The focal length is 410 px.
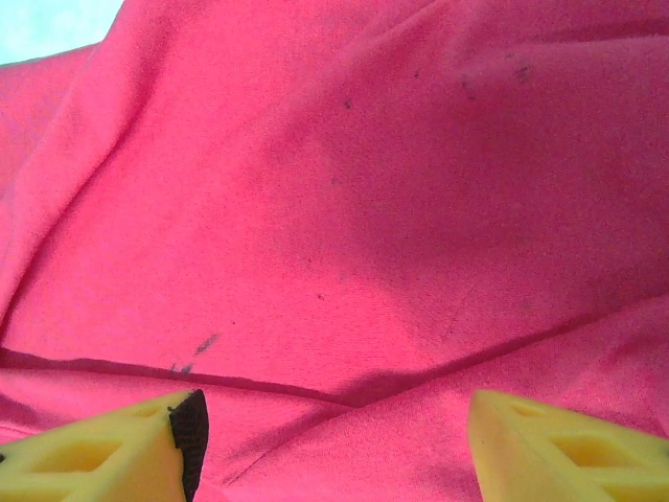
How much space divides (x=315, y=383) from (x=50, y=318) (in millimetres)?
153

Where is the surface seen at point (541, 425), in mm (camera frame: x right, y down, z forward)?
(37, 30, 72)

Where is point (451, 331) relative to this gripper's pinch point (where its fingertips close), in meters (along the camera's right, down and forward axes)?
(0.039, -0.010, 0.046)

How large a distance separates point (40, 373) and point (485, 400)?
232 millimetres

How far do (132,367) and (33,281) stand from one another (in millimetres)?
79

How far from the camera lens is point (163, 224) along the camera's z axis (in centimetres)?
18.4

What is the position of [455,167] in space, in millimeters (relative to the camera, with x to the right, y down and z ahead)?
(40, -29, 138)

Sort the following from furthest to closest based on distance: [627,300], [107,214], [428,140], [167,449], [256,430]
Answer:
[107,214], [256,430], [428,140], [627,300], [167,449]

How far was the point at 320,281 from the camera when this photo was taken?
15.7 cm

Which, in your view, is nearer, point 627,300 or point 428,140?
point 627,300

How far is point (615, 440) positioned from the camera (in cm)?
6.7

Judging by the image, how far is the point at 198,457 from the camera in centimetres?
9.0

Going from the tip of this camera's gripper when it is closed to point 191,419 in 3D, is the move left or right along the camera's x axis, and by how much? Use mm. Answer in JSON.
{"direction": "left", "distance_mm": 31}

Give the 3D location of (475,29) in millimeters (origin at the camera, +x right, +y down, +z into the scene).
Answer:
(46, -74, 134)

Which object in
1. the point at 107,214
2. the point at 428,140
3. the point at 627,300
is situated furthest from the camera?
the point at 107,214

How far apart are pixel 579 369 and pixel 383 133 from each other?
0.100 meters

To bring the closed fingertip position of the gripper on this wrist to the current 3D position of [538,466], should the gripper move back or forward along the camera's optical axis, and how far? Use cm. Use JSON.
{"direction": "back", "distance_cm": 3.1}

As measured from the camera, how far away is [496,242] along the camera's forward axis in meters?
0.134

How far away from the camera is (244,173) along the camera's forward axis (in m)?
0.168

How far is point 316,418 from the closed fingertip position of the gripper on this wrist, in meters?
0.070

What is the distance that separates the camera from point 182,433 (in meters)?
0.081

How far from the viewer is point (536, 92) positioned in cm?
12.8

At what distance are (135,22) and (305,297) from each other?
0.140m

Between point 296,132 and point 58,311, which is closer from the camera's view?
point 296,132

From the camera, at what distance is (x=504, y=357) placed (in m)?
0.133

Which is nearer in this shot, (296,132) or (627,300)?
(627,300)

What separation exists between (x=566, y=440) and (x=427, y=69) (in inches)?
4.68
